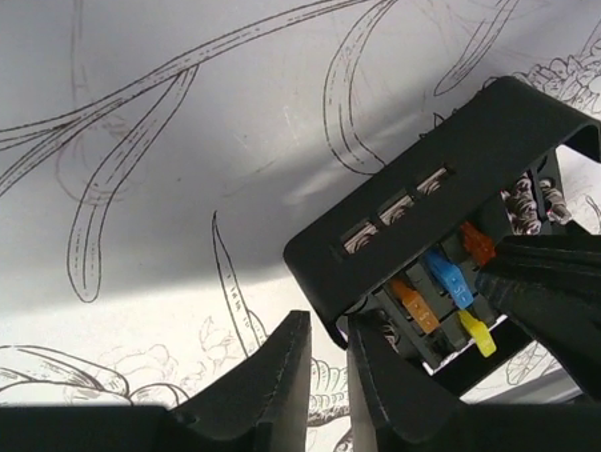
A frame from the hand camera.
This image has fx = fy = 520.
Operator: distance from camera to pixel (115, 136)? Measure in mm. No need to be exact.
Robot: From the viewpoint of this photo, pixel (115, 136) is 117 mm away.
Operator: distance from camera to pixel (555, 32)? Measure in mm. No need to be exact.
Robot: From the viewpoint of this photo, pixel (555, 32) is 149 mm away.
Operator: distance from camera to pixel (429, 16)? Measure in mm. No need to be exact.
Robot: From the viewpoint of this photo, pixel (429, 16) is 131 mm away.
